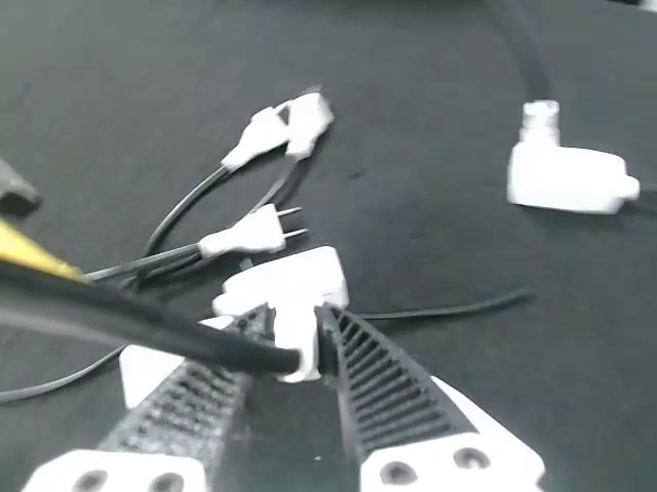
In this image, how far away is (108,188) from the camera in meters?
0.269

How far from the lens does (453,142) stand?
10.68 inches

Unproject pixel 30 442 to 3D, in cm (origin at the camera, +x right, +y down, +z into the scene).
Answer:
(-12.4, 8.6, 19.7)

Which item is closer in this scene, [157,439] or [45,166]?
[157,439]

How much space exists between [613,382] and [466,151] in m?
0.138

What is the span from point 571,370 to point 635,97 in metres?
0.182

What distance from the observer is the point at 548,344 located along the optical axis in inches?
8.12

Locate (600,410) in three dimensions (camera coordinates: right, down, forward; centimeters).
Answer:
(11.3, 7.0, 19.1)

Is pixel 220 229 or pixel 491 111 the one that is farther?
pixel 491 111

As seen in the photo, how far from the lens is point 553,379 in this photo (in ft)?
0.651

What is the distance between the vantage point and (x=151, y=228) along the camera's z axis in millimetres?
252

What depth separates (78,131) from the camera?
0.295m

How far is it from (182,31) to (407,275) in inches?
9.94

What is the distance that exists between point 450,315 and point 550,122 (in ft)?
0.366

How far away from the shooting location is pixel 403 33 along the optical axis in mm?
327

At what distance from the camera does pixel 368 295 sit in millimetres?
224

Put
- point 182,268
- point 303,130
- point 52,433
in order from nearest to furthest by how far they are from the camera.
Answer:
point 52,433, point 182,268, point 303,130

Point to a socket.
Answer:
(293, 292)
